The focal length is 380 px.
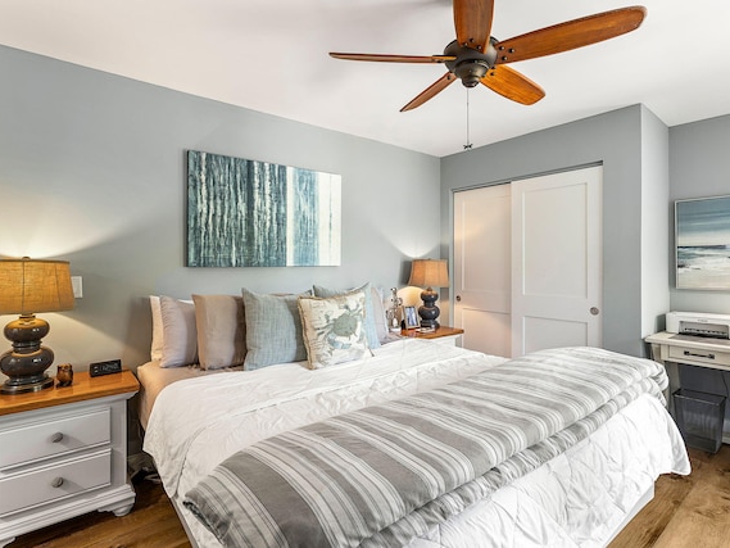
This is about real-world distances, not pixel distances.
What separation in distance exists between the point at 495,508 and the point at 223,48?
2342mm

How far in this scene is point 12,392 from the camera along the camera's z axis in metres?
1.75

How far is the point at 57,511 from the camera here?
69.7 inches

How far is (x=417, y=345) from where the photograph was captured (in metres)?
2.61

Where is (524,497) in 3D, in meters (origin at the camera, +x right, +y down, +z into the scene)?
(0.45, 0.64, 1.09)

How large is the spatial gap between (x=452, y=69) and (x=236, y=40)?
112 centimetres

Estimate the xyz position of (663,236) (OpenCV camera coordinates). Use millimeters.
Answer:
(2394, -297, 3077)

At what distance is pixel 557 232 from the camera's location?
3206 millimetres

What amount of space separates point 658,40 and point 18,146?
3385 millimetres

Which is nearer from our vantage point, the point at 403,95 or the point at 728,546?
the point at 728,546

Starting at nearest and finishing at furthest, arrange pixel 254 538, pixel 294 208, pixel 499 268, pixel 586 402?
pixel 254 538 → pixel 586 402 → pixel 294 208 → pixel 499 268

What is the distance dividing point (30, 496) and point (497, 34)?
3.11 m

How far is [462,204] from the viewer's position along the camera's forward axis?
4.00 meters

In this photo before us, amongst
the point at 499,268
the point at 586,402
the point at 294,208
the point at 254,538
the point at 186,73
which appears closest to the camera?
the point at 254,538

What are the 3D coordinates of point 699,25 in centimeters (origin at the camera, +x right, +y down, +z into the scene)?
(160, -119, 184)

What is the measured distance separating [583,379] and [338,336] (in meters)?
1.22

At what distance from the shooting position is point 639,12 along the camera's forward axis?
128cm

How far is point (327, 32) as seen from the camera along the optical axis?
188 centimetres

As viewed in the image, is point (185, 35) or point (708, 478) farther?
point (708, 478)

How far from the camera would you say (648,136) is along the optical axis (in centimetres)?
281

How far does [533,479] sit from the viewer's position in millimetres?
1155

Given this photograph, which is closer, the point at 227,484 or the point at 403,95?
the point at 227,484

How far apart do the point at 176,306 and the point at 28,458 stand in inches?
36.2
